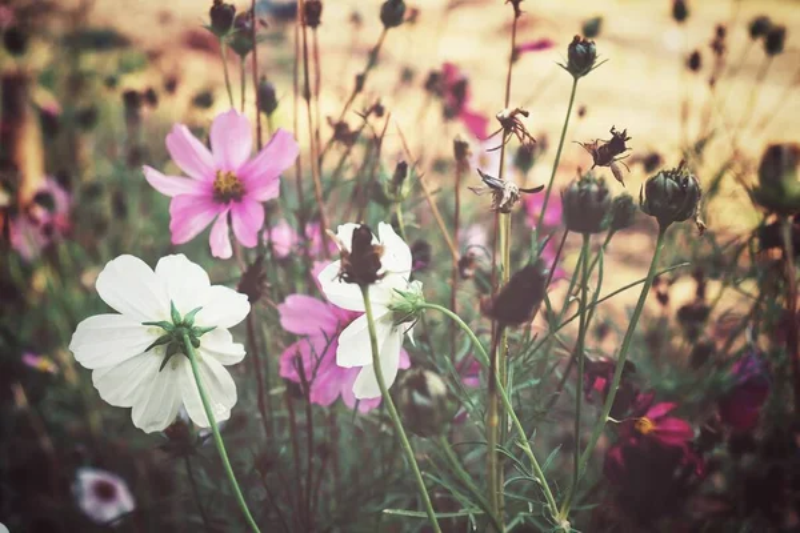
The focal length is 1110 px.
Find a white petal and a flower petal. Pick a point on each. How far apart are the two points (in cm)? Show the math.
White petal: pixel (110, 340), depth: about 39.8 cm
Flower petal: pixel (134, 289), depth: about 39.7 cm
Difference in the image plane: about 2.0 cm
Depth difference = 39.8 - 39.7 = 0.1 cm
Total distance = sqrt(difference in the image plane^2 + depth difference^2) = sqrt(2.0^2 + 0.1^2) = 2.0 cm
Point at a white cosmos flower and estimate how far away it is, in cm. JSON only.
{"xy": [134, 340], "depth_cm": 40.2}
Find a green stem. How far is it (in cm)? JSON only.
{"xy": [615, 373], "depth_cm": 38.5}
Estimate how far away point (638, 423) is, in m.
0.47
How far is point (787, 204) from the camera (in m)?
0.40
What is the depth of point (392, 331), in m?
0.40
